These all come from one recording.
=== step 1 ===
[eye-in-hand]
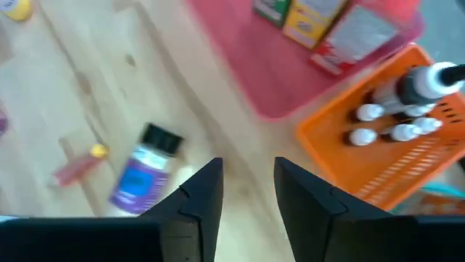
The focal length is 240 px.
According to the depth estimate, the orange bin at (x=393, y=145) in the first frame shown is 0.275 meters from the camera.
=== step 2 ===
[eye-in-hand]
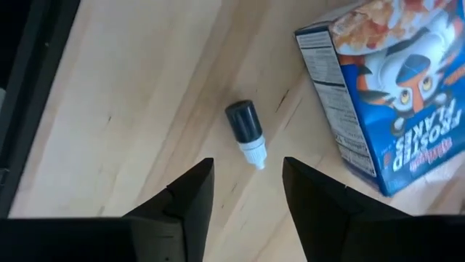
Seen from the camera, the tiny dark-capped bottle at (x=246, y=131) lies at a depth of 0.150 meters.
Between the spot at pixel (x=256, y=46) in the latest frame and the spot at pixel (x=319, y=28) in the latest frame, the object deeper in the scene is the spot at pixel (x=256, y=46) in the latest frame.
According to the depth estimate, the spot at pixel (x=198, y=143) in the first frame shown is 0.288 meters from the camera.
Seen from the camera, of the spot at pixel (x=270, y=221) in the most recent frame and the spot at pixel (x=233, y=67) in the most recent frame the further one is the spot at pixel (x=270, y=221) in the most recent frame.
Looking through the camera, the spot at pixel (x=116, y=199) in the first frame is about 0.240 meters away.
